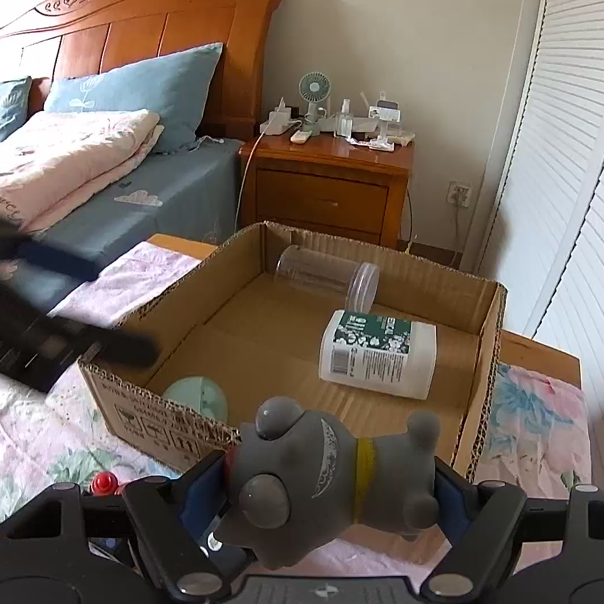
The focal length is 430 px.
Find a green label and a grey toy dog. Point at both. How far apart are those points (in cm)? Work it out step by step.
Green label: at (364, 330), depth ≈ 31.1 cm
Grey toy dog: at (301, 480), depth ≈ 10.9 cm
Difference in the image plane ≈ 6.4 cm
Depth difference = 31.1 − 10.9 = 20.2 cm
Straight-line distance = √(difference in the image plane² + depth difference²) = √(6.4² + 20.2²) = 21.2 cm
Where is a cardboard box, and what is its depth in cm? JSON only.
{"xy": [228, 323], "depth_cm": 37.7}
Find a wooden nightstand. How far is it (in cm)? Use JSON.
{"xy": [326, 184], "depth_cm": 107.9}
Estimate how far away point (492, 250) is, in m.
1.312
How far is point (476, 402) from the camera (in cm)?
28.3
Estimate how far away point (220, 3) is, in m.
0.949
